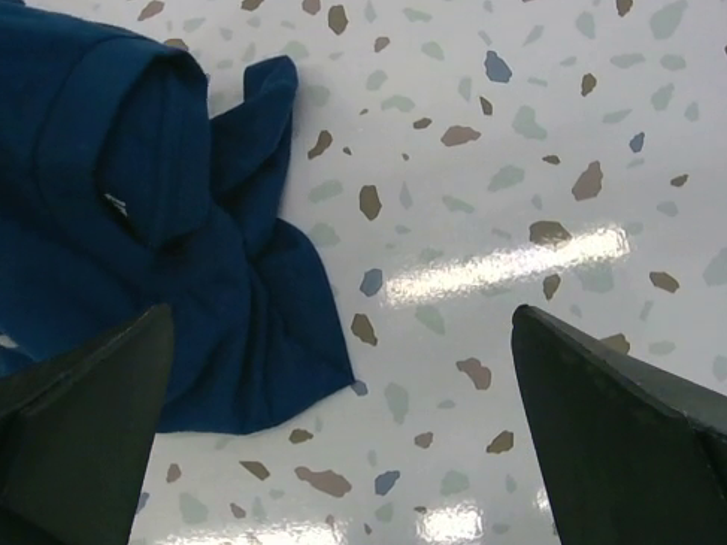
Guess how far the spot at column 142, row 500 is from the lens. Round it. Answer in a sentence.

By my estimate, the spot at column 142, row 500 is 33 cm from the camera.

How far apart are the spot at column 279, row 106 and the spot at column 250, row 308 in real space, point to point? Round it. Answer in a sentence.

The spot at column 279, row 106 and the spot at column 250, row 308 are 12 cm apart.

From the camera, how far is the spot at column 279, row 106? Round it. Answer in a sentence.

The distance from the camera to the spot at column 279, row 106 is 33 cm.

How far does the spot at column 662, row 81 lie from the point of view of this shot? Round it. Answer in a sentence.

From where the picture was taken, the spot at column 662, row 81 is about 30 cm away.

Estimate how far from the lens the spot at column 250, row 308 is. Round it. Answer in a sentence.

The spot at column 250, row 308 lies at roughly 31 cm from the camera.

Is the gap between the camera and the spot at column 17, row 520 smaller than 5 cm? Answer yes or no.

No

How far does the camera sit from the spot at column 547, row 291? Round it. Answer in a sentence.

The spot at column 547, row 291 lies at roughly 30 cm from the camera.

